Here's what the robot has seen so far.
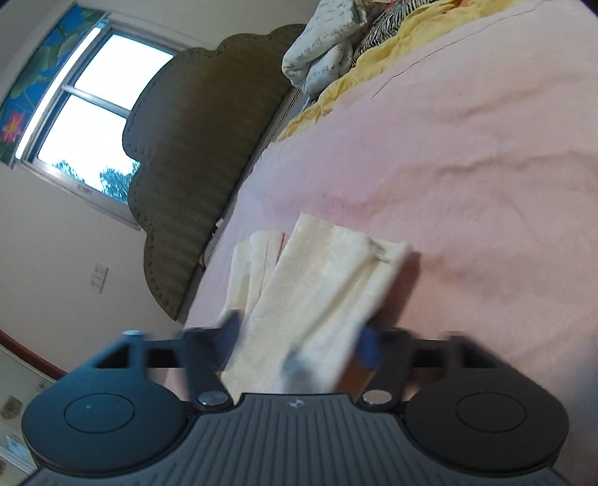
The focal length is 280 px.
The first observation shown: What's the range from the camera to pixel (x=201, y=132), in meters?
1.46
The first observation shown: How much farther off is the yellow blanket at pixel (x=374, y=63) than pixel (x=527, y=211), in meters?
0.27
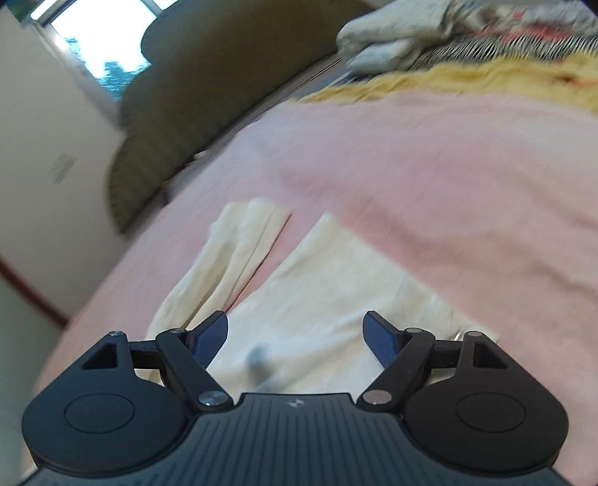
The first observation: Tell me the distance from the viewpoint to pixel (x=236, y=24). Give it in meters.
1.44
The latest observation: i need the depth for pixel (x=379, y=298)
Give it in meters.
0.16
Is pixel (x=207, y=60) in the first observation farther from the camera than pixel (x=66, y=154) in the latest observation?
yes
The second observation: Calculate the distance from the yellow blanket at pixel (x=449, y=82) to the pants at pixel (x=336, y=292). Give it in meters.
0.35
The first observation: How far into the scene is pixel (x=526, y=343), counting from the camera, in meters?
0.08
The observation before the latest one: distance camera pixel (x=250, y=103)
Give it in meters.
1.53
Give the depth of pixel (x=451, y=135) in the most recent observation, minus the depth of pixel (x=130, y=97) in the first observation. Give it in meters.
-1.15
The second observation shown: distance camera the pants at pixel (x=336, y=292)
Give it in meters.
0.18
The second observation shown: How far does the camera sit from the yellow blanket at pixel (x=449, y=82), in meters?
0.31
